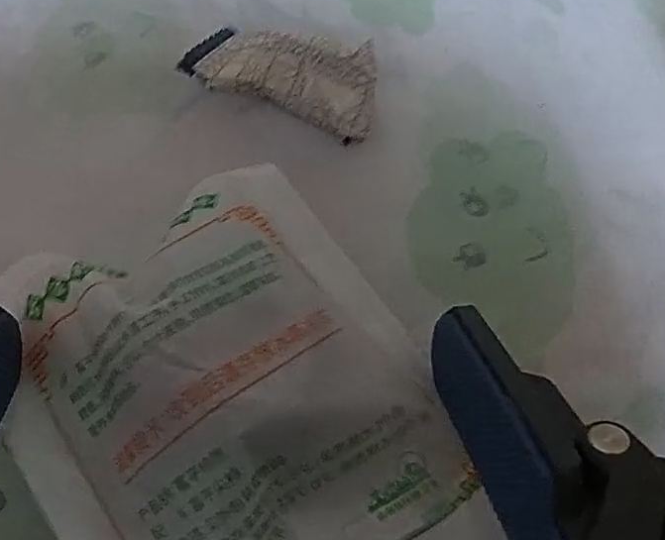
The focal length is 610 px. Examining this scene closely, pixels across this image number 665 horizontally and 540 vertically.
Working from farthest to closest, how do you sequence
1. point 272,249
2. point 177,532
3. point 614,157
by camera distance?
point 614,157
point 272,249
point 177,532

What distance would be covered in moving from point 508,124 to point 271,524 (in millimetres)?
122

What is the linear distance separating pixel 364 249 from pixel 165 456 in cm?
6.7

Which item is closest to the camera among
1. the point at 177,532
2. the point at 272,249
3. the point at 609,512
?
the point at 609,512

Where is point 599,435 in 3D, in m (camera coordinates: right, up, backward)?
(0.040, -0.026, -0.083)

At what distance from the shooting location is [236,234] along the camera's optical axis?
0.408ft

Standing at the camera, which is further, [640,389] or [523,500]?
[640,389]

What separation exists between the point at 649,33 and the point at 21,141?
0.214m

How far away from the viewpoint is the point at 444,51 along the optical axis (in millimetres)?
174

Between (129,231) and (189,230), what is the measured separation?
0.070ft

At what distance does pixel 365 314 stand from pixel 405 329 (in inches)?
0.60

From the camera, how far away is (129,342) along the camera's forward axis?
10.7cm

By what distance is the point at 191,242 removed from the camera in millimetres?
122

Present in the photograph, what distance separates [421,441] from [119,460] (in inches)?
2.15

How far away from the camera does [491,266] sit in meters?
0.145

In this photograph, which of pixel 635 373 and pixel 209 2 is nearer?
pixel 635 373

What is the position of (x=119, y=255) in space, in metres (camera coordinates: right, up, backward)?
(-0.049, 0.003, -0.135)

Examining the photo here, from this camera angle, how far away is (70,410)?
4.15 inches

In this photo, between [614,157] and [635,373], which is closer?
[635,373]

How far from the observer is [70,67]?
0.156 metres

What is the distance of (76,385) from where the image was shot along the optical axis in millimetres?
107

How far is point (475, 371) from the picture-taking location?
0.102 m

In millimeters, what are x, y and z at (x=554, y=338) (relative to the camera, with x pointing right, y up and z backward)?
(53, -18, -139)
